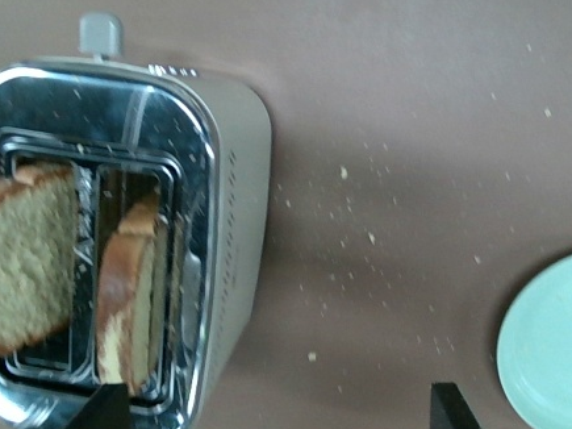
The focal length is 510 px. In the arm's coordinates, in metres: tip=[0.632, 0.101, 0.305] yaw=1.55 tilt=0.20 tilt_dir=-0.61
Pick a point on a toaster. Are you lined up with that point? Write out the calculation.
Toaster: pixel (193, 169)
Spot straight below the gripper: (341, 181)
Error right in the image: about -0.070 m
Error up in the image: about 0.049 m
Image right, in the arm's axes = (cos(yaw), sin(yaw)) = (cos(1.55), sin(1.55)) = (0.021, 1.000)
Image up, in the arm's axes = (-sin(yaw), cos(yaw)) = (-1.000, 0.021)
Move = error right * image right + error up * image up = -0.070 * (0.021, 1.000) + 0.049 * (-1.000, 0.021) = (-0.050, -0.069) m
New position = tip + move = (0.632, 0.101) + (-0.050, -0.069) = (0.582, 0.032) m
Length of the move = sqrt((-0.050)^2 + (-0.069)^2) = 0.085 m
Lined up (within 0.02 m)? 0.085 >= 0.02, so no
